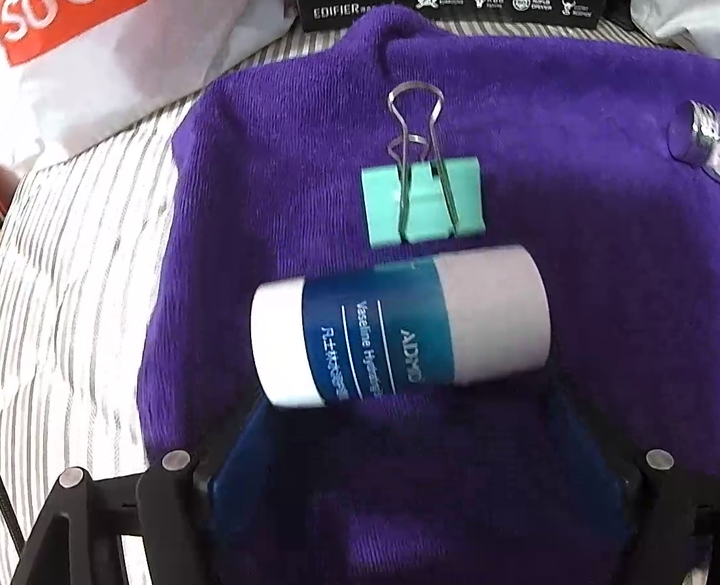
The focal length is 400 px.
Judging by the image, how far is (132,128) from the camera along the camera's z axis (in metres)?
0.204

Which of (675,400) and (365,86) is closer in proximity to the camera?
(675,400)

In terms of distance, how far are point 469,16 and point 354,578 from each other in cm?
29.4

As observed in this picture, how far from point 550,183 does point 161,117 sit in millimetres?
215

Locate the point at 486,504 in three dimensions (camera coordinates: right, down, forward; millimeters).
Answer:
(35, 63, 102)

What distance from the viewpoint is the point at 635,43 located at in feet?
0.647

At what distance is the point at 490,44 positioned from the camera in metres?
0.144

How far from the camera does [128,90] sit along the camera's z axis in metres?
0.170

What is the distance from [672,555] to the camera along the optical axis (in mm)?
39

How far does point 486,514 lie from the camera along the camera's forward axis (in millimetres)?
100

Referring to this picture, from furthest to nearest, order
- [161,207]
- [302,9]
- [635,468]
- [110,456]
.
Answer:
[302,9] > [161,207] > [110,456] > [635,468]

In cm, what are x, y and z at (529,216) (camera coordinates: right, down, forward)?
(6.3, -2.9, 13.9)

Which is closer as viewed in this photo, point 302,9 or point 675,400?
point 675,400

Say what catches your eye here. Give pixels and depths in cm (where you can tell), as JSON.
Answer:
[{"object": "blue-and-white Vaseline tube", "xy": [401, 326], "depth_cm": 9.1}, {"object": "striped bedsheet", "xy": [64, 238]}, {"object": "mint-green binder clip", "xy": [424, 205], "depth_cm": 13.3}, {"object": "purple towel", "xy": [554, 185], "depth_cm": 14.4}]

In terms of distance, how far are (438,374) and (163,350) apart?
0.074m

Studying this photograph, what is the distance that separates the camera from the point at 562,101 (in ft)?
0.517

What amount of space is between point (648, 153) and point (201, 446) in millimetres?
209

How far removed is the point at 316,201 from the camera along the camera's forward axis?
0.498 feet
